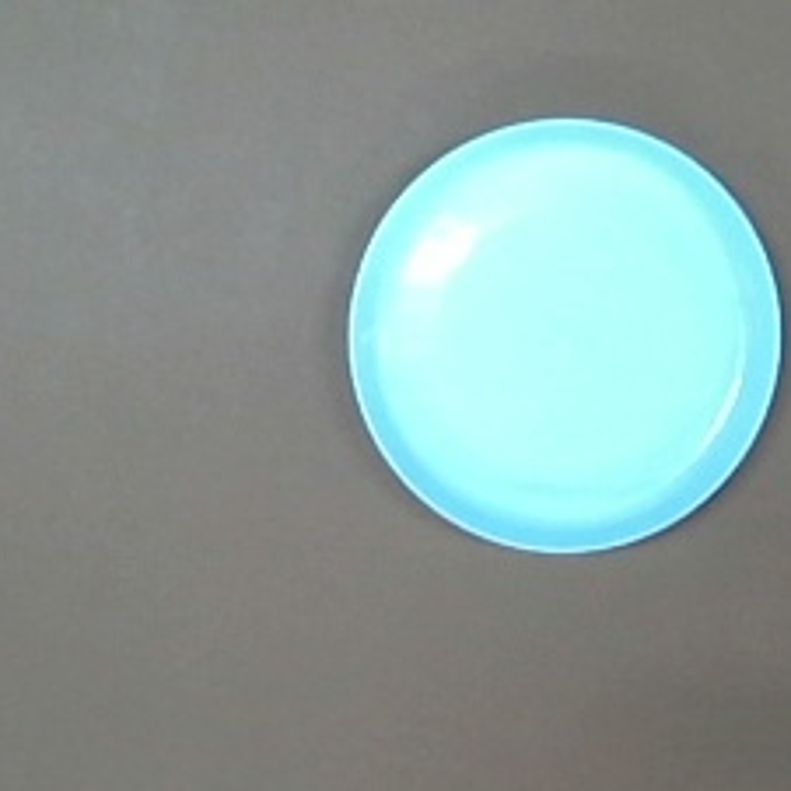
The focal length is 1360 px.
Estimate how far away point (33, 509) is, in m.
0.62
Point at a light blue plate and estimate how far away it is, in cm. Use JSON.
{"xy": [565, 306], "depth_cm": 59.4}
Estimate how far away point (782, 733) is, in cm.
61.8
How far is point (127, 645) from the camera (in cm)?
62.8
